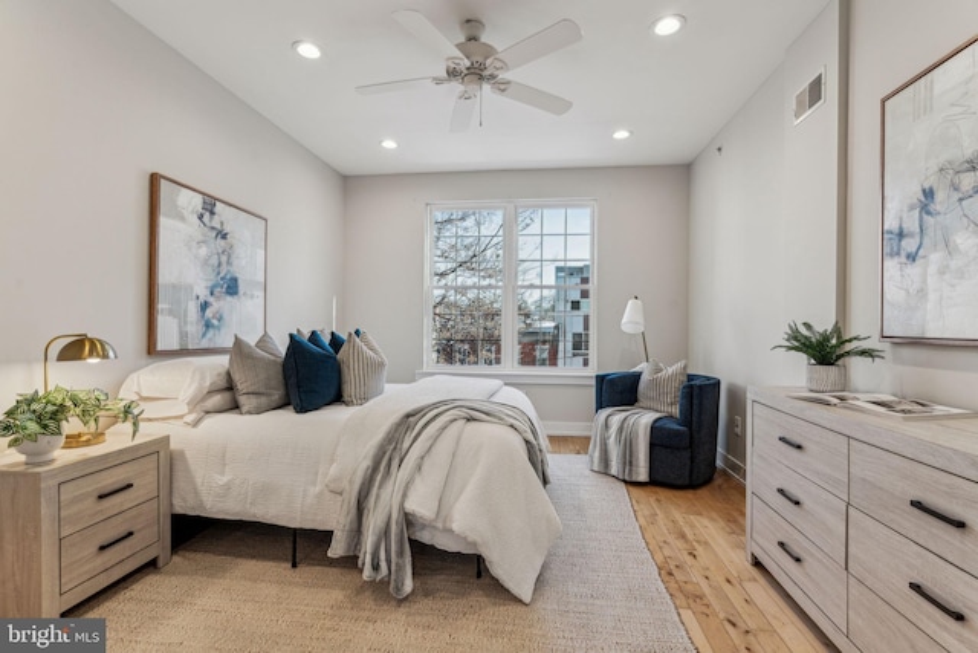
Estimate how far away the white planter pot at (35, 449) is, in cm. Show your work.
Opposite edges: (13, 447), (63, 440)
True size ≈ 17.9 cm
Size in the image = √((63 - 13)² + (447 - 440)²) = 50 px
Focal length ≈ 460 px
Depth = focal length × true size / size in the image = 460 × 17.9 / 50 = 164.7 cm
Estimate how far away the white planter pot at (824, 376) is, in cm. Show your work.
Opposite edges: (806, 378), (847, 378)
True size ≈ 17.2 cm
Size in the image = 847 - 806 = 41 px
Depth = focal length × true size / size in the image = 460 × 17.2 / 41 = 193.0 cm
